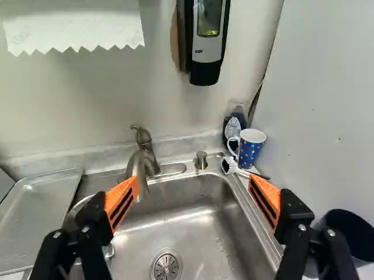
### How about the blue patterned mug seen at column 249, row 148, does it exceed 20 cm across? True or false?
false

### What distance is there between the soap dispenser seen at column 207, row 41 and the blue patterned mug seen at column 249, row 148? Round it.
~35 cm

